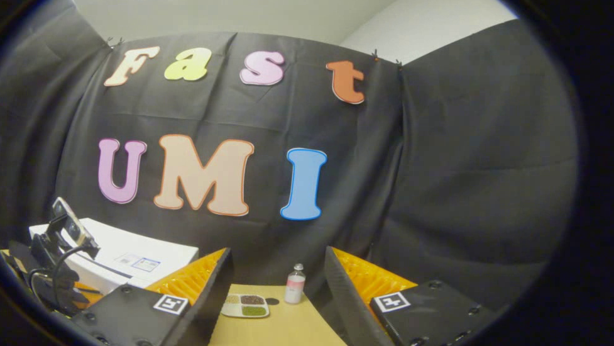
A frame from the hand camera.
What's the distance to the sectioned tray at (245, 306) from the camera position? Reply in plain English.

The sectioned tray at (245, 306) appears at a camera distance of 20.4 inches.

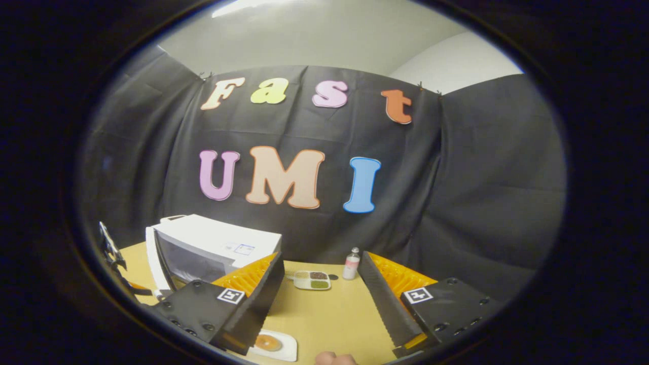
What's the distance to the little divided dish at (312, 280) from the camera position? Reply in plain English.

The little divided dish at (312, 280) appears at a camera distance of 24.4 inches.

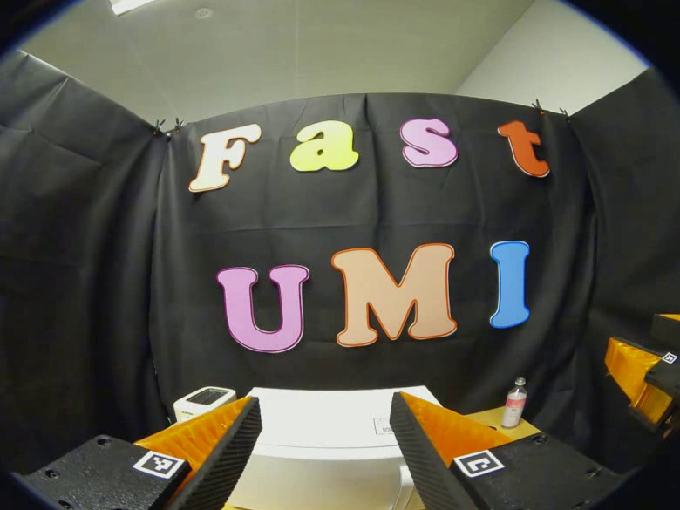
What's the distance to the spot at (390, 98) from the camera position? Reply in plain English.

The spot at (390, 98) appears at a camera distance of 36.8 inches.

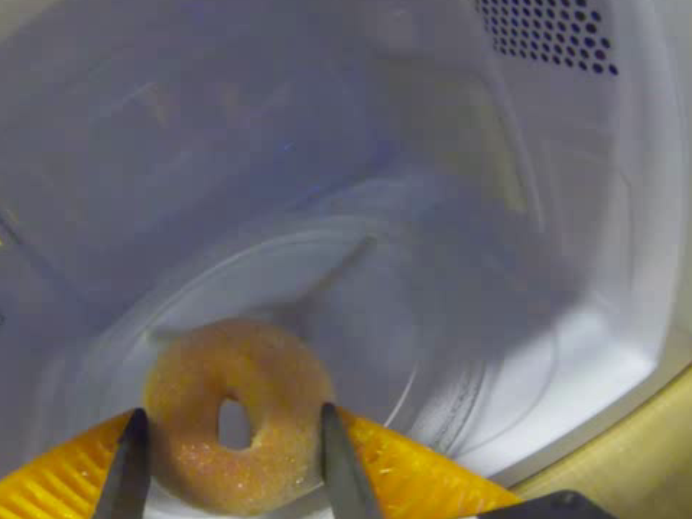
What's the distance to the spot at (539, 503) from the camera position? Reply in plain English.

The spot at (539, 503) appears at a camera distance of 3.1 inches.

